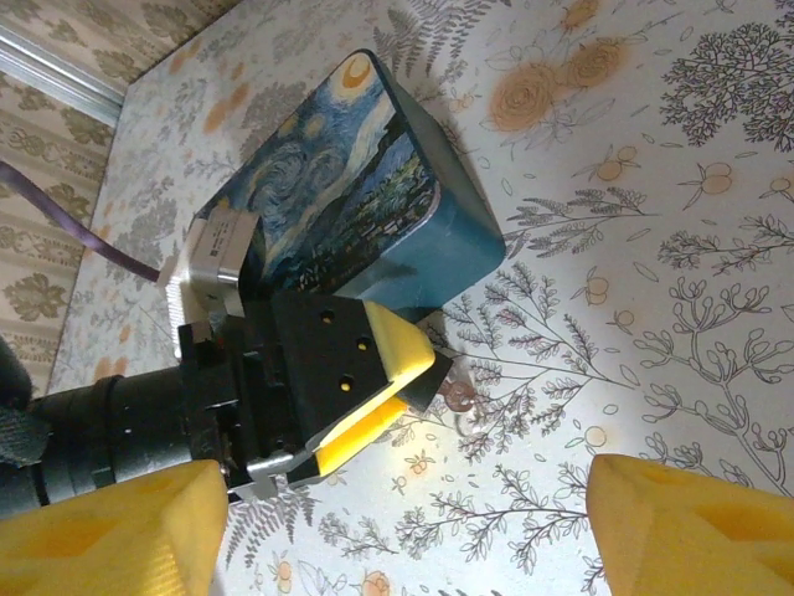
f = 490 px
Operator: Gripper aimed at the starry-night tin box located at 367,204, within 4cm? (yes/no)
Robot: yes
Operator: How much farther forward along the gripper's axis is the starry-night tin box located at 367,204 than the fingertips (cm)?
Robot: about 15.8cm
